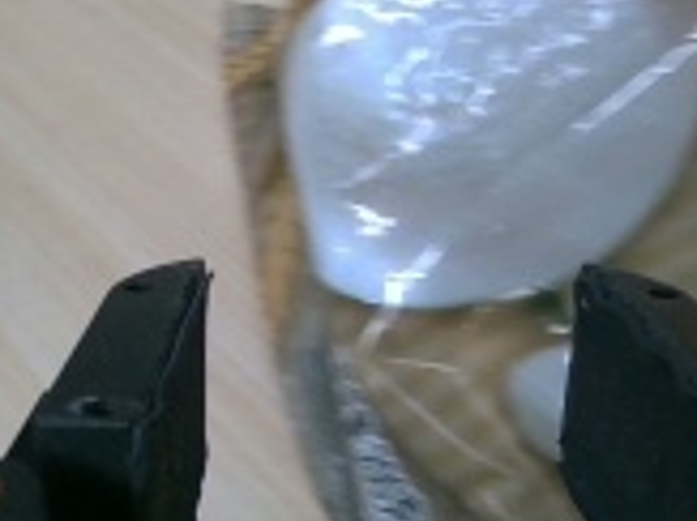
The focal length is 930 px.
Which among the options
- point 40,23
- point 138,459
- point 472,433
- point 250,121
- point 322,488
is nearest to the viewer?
point 138,459

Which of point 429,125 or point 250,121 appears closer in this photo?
point 429,125

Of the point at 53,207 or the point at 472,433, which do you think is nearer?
the point at 472,433

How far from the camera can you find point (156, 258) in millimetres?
213

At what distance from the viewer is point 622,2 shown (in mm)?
170

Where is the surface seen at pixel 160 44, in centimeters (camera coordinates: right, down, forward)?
(-5.0, -5.7, 24.2)

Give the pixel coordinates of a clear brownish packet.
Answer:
(481,117)

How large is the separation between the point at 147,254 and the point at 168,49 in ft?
0.197

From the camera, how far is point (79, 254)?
0.218 metres

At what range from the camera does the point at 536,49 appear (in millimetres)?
170

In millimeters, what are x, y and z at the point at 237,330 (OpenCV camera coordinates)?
(-24, 15, 201)

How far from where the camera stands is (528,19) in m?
0.173

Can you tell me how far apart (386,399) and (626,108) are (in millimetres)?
65

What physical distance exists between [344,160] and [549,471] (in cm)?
6.7

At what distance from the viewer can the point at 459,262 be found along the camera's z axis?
0.160 m

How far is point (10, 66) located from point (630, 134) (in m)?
0.170

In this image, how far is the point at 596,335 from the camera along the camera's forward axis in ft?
0.315

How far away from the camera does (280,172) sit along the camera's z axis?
0.204m
